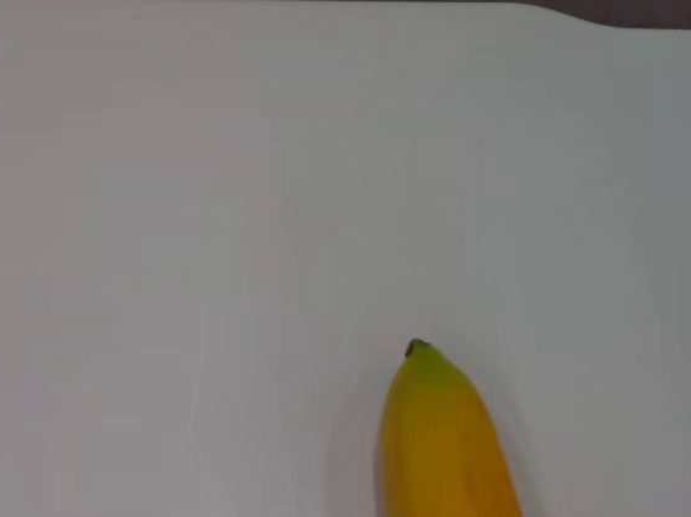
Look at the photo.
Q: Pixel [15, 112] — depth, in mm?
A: ~374 mm
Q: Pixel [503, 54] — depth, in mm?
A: ~407 mm
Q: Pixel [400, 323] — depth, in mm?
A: ~323 mm
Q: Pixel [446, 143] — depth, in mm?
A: ~376 mm
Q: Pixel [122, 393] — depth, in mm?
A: ~300 mm
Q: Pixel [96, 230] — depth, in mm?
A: ~340 mm
